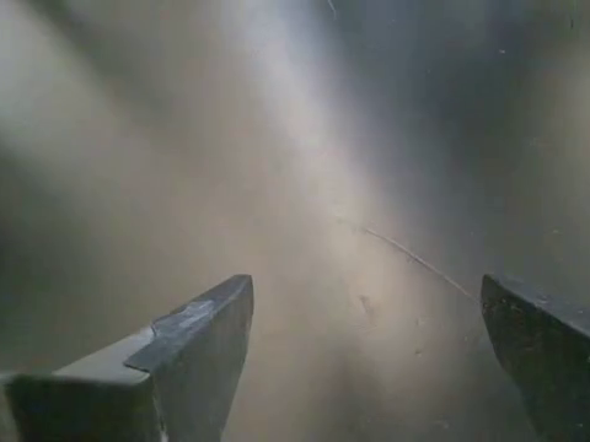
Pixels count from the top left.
Is pixel column 166, row 38 located more distant from the camera compared to pixel column 187, row 372? True or false?

True

What's the z-distance of pixel column 153, row 257 from the camera? I need it in mm.

214 mm

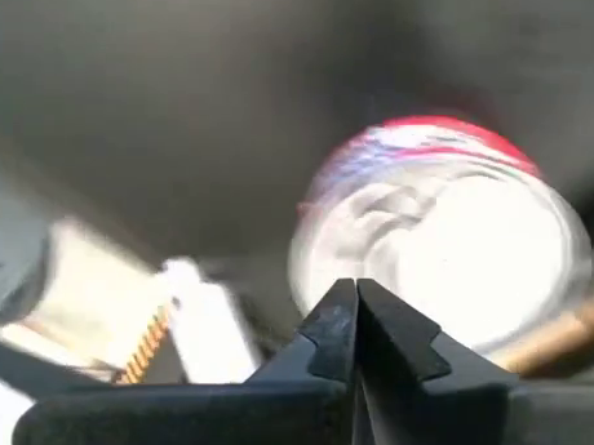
What's the z-distance of pixel column 346, row 230 from the camera? I need it in mm.

122 mm

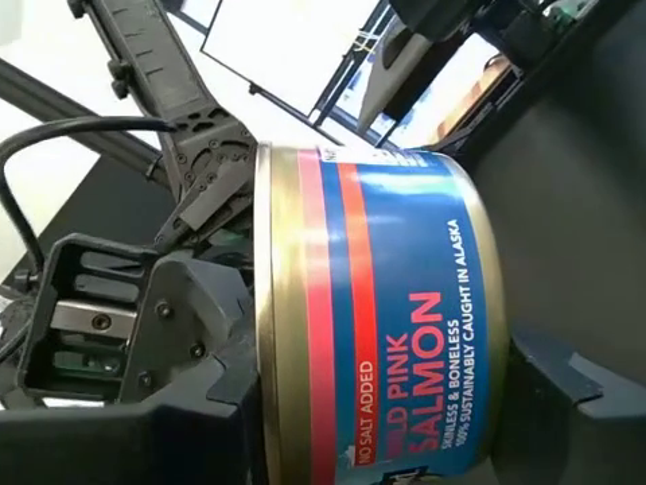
What's the z-distance of pixel column 191, row 282 from the camera? I need it in mm.

159 mm

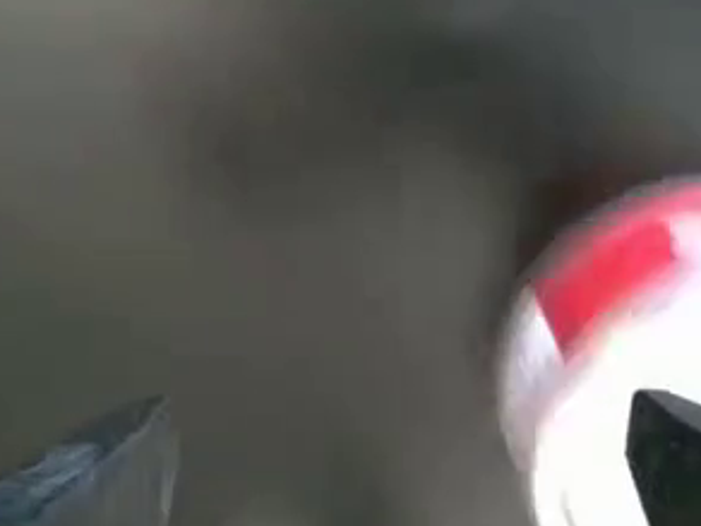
What's the z-distance of pixel column 229, row 325 from the camera? I need it in mm.

162 mm

